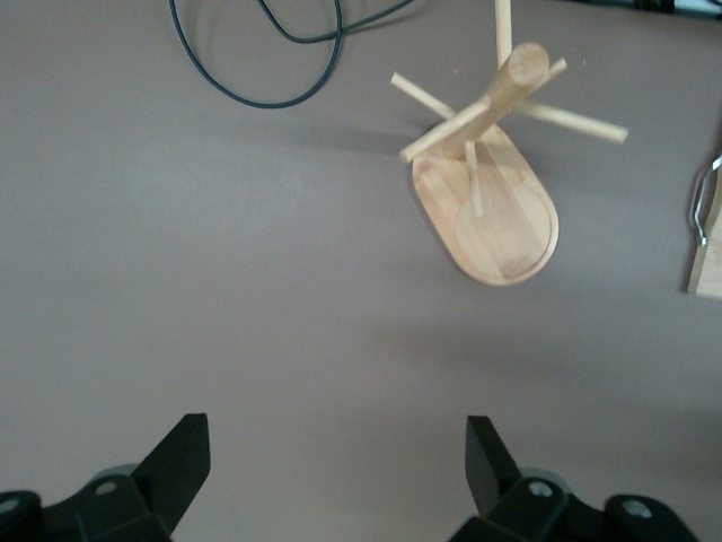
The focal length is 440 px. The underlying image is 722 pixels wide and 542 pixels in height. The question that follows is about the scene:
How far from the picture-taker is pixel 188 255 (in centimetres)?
56.4

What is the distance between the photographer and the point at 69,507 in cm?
10.3

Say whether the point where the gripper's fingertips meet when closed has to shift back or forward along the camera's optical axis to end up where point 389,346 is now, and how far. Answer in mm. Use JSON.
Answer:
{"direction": "forward", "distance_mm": 405}

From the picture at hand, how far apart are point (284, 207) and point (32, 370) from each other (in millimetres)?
410

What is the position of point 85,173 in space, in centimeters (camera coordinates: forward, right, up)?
(55.7, -35.9, 13.2)

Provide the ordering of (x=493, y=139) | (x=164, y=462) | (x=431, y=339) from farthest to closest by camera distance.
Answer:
(x=431, y=339)
(x=493, y=139)
(x=164, y=462)

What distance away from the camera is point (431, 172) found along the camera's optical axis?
53.8 centimetres

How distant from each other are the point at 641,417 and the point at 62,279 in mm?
783

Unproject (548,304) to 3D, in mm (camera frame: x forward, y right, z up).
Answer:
(558, 236, -36)

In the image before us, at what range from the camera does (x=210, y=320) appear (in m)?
0.572

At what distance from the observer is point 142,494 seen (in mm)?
111

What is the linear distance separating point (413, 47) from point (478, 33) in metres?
0.081

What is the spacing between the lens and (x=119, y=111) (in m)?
0.548

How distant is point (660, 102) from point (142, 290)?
2.278ft

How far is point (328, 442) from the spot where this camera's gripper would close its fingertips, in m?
0.451

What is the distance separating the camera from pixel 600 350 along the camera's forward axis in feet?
1.846

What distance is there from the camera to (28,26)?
0.541 metres

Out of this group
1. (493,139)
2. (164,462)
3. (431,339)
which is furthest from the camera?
(431,339)

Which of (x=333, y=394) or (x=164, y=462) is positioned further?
(x=333, y=394)

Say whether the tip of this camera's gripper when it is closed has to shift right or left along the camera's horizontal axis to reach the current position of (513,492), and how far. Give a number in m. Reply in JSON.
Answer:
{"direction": "right", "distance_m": 0.047}

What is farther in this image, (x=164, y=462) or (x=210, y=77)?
(x=210, y=77)

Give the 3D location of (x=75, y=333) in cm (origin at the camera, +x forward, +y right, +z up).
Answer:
(57.8, -38.6, -7.7)

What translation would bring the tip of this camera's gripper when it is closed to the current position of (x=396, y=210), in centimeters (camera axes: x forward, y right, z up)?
(38.8, 5.1, 14.4)

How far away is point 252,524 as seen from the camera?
0.599 metres

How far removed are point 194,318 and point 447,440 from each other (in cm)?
37.1

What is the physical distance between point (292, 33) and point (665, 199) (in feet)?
1.661
